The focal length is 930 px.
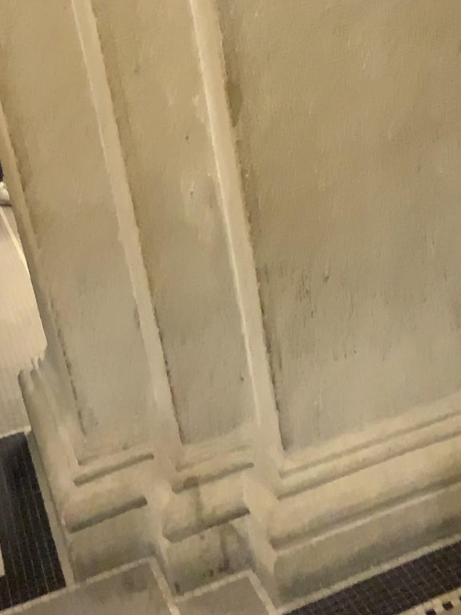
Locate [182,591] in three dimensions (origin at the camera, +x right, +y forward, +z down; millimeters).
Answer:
(-101, 2057, 605)

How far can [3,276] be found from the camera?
9.88ft

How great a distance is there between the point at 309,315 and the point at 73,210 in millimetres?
530

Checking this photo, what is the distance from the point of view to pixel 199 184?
1830 mm

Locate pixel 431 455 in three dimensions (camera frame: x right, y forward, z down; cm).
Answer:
(43, 202, 32)

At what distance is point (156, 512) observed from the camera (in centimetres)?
206

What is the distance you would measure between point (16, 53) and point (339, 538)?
118cm

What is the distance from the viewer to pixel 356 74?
170cm

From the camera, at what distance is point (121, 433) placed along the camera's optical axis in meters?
2.13

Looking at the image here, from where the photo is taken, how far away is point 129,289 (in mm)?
1996

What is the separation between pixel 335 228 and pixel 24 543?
3.65 ft

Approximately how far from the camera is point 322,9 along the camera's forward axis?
5.36ft

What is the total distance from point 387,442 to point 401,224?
1.59 feet

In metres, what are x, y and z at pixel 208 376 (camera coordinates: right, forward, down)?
(-0.05, 2.00, 0.15)

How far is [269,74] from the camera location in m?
1.65

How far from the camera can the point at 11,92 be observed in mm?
1801
